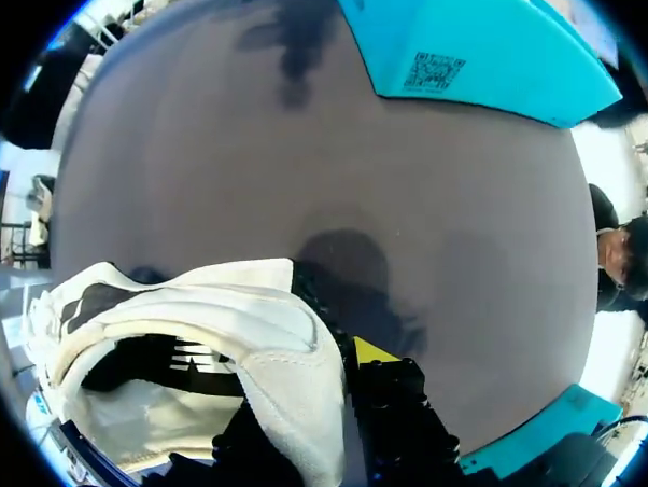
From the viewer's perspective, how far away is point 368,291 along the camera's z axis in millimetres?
160

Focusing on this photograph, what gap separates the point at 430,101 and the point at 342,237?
0.152 m

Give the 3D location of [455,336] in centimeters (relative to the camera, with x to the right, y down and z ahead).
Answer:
(11.0, 7.7, 15.4)

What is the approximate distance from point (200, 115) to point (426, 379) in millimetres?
322

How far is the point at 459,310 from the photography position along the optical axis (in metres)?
0.155

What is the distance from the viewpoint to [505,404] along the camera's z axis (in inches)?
5.70

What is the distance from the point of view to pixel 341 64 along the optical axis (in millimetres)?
168

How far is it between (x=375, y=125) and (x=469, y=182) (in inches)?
3.66

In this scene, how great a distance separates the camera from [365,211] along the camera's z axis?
16.2cm

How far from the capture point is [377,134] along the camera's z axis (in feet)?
0.538

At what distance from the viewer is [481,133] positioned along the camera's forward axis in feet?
0.522

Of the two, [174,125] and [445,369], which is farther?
[174,125]

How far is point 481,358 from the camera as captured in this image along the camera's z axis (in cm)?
15.2

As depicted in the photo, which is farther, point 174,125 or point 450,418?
point 174,125

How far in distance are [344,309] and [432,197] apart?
109mm

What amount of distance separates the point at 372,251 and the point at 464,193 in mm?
94

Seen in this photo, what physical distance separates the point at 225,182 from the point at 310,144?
7.5 cm

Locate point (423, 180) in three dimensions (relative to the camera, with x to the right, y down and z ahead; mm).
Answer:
(77, -50, 161)

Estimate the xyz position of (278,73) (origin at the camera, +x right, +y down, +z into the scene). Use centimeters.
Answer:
(-4.7, -16.4, 17.1)

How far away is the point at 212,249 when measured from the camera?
0.167m
